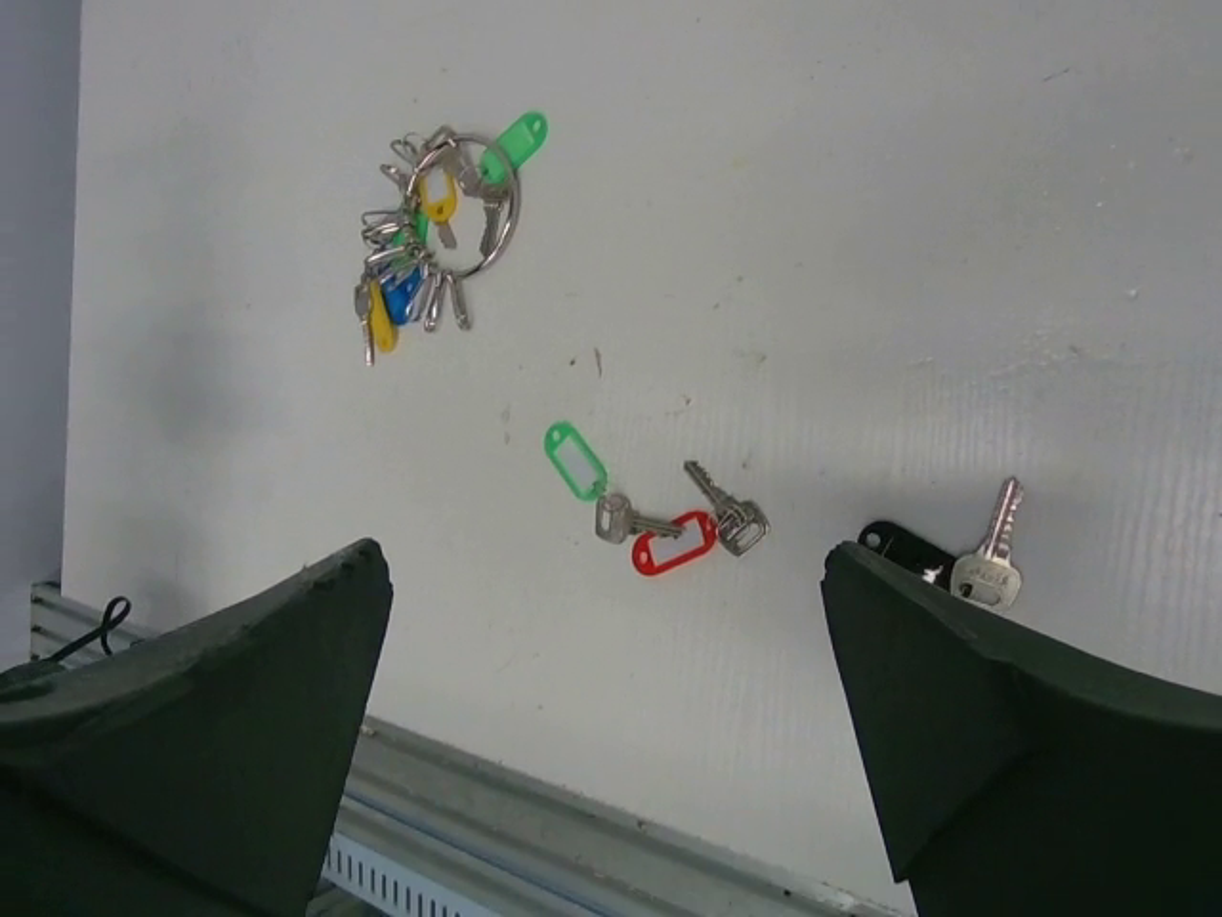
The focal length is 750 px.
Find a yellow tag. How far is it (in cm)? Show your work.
Position in the image: (440, 211)
Opposite edges: (438, 170), (438, 222)
Size in the image = 222 - 170 = 52 px
Physical size: about 3.2 cm
Distance from the camera = focal length * physical size / size in the image = 750 * 3.2 / 52 = 46.2 cm
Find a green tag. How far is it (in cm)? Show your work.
Position in the image: (575, 459)
Opposite edges: (552, 428), (599, 495)
Size in the image = sqrt((599 - 552)^2 + (495 - 428)^2) = 82 px
Physical size: about 4.6 cm
Distance from the camera = focal length * physical size / size in the image = 750 * 4.6 / 82 = 42.1 cm
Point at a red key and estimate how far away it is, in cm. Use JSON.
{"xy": [655, 553], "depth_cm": 37.3}
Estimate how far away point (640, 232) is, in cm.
37.8
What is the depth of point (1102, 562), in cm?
27.5
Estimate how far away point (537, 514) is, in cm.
41.3
